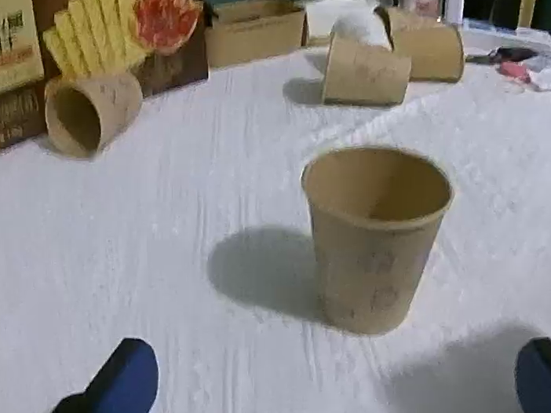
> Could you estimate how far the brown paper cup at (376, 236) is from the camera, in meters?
0.211 m
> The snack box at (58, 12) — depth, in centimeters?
40.1 cm
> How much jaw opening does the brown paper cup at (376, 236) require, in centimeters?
6.1 cm
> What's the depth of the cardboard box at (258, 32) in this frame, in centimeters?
60.0 cm
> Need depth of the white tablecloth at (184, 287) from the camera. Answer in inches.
11.4 in
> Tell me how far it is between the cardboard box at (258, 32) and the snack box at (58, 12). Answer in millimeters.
270 mm
